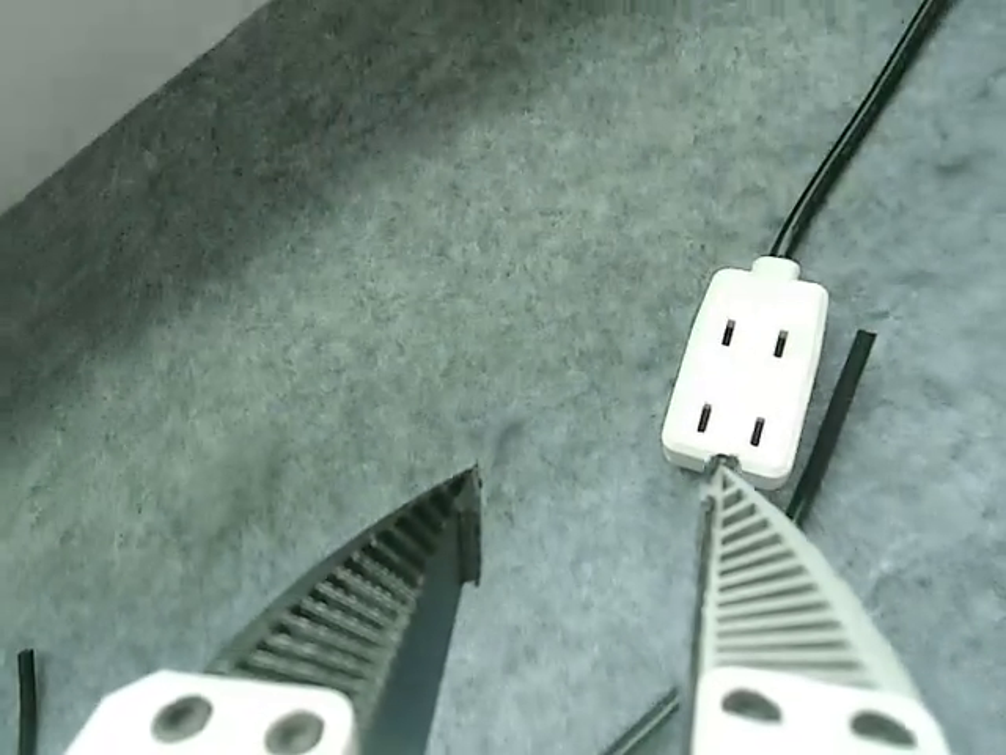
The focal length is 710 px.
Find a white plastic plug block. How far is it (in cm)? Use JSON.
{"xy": [752, 353], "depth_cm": 16.7}
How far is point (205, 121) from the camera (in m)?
0.278
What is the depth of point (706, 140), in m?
0.206
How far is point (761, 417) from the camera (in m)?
0.162
